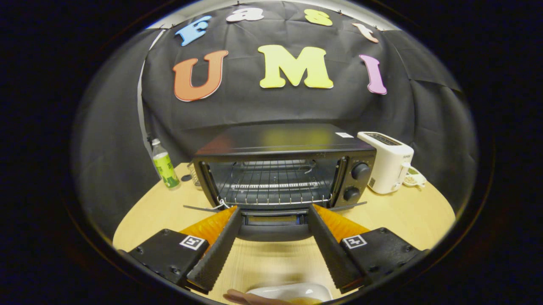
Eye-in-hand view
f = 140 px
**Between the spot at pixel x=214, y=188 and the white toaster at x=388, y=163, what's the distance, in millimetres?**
approx 410 millimetres

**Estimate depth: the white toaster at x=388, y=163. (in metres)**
Depth: 0.268 metres.

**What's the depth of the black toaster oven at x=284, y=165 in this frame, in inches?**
It's about 17.1 inches away.

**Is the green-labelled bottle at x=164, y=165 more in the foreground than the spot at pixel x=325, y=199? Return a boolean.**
False

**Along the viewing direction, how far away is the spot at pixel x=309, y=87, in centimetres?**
53.0 centimetres.

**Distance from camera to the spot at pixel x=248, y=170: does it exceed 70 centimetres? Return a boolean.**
False

